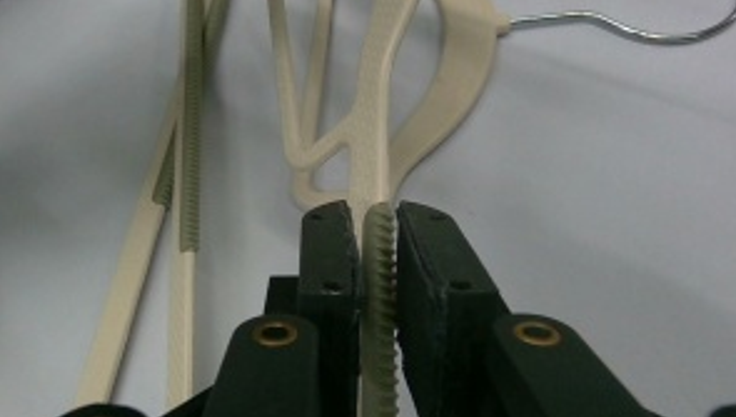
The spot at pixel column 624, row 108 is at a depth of 0.179 meters.
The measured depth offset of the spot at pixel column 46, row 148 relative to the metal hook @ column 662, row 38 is 0.031 meters.
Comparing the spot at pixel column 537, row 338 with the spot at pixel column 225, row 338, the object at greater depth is the spot at pixel column 225, row 338.
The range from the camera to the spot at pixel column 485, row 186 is 0.173 meters.
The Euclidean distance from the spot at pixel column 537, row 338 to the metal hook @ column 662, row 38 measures 0.160 meters.
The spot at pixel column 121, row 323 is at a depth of 0.167 meters.
